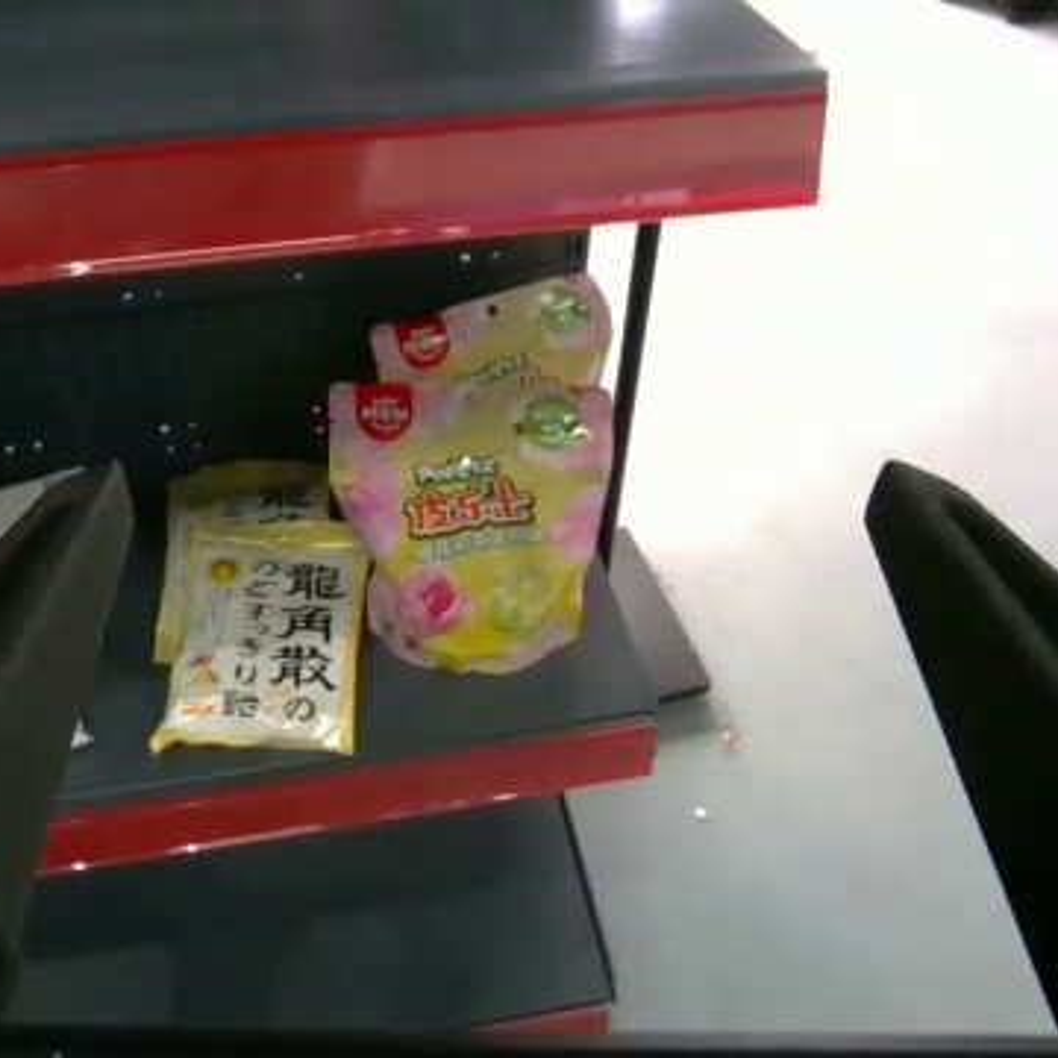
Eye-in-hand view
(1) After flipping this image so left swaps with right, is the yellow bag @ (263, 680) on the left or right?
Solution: right
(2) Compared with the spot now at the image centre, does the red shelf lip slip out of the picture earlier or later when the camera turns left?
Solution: later
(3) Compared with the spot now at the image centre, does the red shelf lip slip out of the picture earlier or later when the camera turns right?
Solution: earlier
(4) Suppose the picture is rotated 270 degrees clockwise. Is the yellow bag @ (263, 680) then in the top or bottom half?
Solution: bottom
